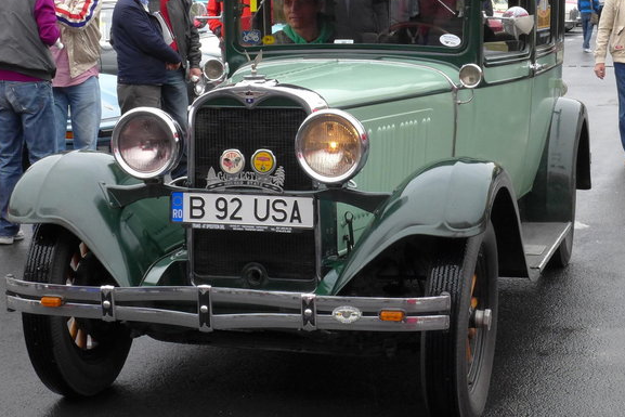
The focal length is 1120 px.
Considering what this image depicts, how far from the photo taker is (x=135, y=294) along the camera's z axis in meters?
4.28

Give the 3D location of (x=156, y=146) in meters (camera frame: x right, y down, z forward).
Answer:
(-0.63, -0.25, 4.56)

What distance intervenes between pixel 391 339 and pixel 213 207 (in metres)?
0.87

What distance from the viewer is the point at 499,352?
18.0 feet

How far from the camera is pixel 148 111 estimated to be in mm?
4492

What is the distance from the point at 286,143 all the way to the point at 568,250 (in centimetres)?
341

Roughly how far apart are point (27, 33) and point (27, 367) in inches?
114

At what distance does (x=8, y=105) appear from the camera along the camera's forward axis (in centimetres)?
766

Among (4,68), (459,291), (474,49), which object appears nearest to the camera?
(459,291)

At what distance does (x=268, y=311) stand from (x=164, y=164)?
0.76 m

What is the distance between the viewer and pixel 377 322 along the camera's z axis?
13.2 feet

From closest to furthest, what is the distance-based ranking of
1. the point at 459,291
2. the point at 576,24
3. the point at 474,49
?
the point at 459,291 → the point at 474,49 → the point at 576,24

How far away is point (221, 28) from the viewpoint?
6096 millimetres

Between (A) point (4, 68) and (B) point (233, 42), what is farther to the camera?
(A) point (4, 68)

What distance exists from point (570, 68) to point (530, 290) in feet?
57.1

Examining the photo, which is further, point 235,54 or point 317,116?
point 235,54

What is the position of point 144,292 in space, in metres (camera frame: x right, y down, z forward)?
(-0.63, 0.32, 4.27)

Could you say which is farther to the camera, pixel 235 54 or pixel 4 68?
pixel 4 68

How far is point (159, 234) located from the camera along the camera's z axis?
15.9 feet

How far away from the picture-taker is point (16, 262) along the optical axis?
24.5ft

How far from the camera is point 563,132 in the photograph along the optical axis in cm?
690

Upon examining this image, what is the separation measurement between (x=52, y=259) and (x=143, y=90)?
396 centimetres

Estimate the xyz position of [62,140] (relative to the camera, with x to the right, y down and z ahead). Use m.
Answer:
(-1.82, -0.50, 8.17)
